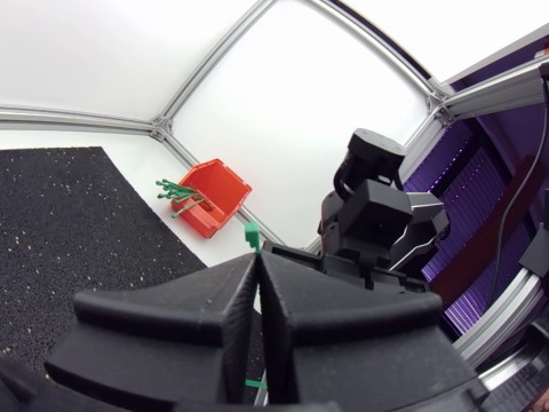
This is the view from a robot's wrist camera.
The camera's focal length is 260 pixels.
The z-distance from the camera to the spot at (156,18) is 476 mm.
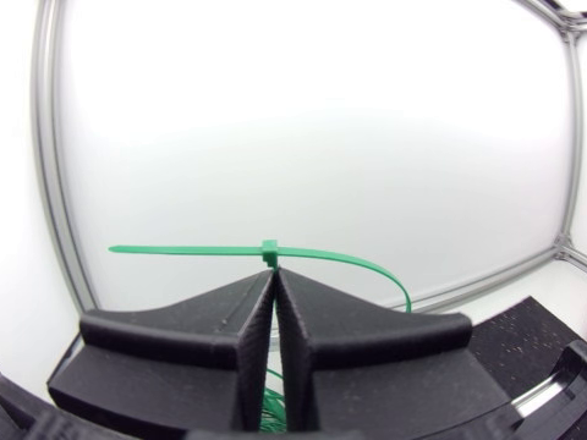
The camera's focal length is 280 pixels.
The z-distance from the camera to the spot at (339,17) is 348 mm.
